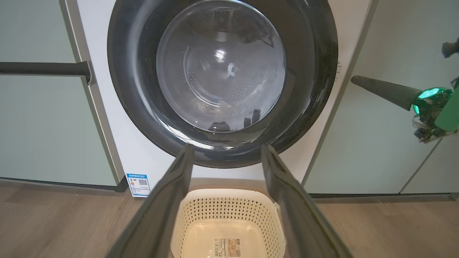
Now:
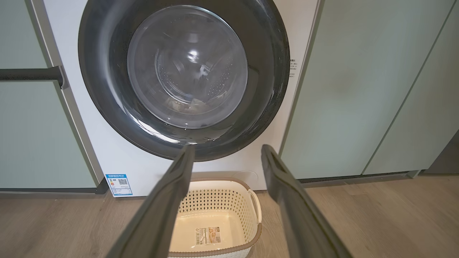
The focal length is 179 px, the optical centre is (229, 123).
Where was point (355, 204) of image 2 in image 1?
[390, 226]
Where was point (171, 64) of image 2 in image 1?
[197, 63]
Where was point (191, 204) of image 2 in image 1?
[211, 211]
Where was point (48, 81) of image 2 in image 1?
[75, 76]
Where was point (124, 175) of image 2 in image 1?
[145, 176]
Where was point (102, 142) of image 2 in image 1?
[125, 141]
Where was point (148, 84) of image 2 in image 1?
[176, 84]
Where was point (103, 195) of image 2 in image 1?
[123, 194]
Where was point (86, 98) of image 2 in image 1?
[112, 96]
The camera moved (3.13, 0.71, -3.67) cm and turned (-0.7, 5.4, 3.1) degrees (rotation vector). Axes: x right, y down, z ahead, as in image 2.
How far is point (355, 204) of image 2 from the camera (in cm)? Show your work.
Same point in image 1: (390, 226)
Lens distortion: too large to triangulate
Depth ~ 70.2 cm
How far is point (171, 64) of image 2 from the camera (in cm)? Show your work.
Same point in image 1: (197, 63)
Lens distortion: small
Without the rotation = (197, 63) rotated by (0.7, -5.4, -3.1) degrees = (176, 62)
Shift in x = 176 - 171 = 5 px, too small to triangulate
Depth ~ 44.0 cm
